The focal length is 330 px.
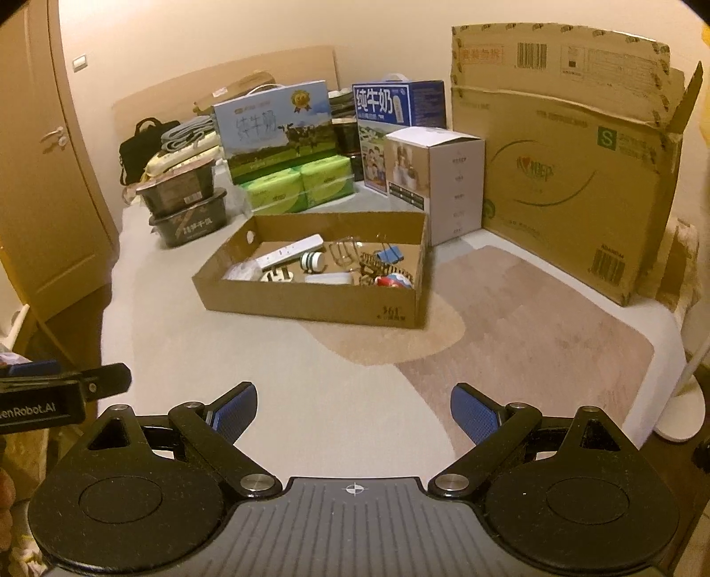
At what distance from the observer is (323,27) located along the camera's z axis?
4.854ft

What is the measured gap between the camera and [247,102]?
61.0cm

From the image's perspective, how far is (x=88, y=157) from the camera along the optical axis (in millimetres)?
1217

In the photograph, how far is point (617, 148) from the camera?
0.298m

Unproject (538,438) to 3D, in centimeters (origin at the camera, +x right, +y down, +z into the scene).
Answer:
(5.0, 3.6, 7.6)

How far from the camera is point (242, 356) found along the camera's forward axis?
423 mm

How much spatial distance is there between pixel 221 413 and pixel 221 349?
1.232ft

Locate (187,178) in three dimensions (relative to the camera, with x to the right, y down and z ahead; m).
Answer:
(-0.383, -0.294, 0.652)

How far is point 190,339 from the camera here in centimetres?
45.9

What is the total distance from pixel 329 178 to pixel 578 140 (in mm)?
557

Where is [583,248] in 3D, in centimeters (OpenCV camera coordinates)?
(35.7, -9.1, 42.4)

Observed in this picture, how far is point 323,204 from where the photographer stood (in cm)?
77.3

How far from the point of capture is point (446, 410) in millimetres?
329

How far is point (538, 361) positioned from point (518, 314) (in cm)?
8.6

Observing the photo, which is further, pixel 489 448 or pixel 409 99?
pixel 409 99

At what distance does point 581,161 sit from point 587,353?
0.268 m

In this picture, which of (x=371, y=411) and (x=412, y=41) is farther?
(x=412, y=41)

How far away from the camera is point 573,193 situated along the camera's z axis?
1.304 ft

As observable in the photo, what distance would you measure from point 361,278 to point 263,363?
0.202 m

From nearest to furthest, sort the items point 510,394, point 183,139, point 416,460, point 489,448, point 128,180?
point 489,448
point 416,460
point 510,394
point 183,139
point 128,180

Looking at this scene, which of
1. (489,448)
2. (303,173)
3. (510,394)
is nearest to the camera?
(489,448)

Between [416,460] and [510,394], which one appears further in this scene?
[510,394]

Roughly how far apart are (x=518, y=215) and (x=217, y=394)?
54.9 centimetres
